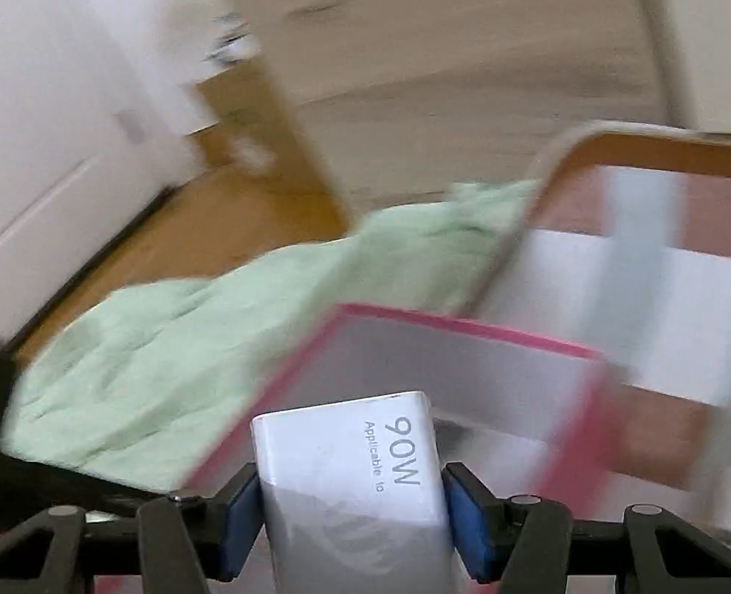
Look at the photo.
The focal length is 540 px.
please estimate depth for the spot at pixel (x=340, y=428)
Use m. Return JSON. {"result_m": 0.123}
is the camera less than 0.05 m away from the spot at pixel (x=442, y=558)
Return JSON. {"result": false}
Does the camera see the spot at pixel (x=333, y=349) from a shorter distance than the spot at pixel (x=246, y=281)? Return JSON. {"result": true}
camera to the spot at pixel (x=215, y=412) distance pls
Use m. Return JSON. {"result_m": 0.564}
